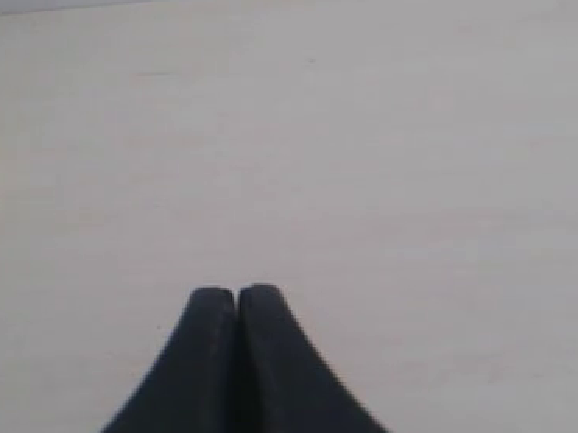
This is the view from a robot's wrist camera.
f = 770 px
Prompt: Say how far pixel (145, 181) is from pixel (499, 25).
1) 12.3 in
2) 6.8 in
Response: 1)

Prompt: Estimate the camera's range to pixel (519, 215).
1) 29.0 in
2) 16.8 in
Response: 2)

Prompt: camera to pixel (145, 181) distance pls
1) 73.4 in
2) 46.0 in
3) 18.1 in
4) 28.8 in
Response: 3)

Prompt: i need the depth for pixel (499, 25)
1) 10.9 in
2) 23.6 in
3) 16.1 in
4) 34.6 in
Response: 2)

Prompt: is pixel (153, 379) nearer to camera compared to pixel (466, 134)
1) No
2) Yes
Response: 2)

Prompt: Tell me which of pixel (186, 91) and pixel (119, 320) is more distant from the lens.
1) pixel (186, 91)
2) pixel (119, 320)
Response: 1)

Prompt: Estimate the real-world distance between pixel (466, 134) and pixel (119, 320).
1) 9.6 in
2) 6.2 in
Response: 1)

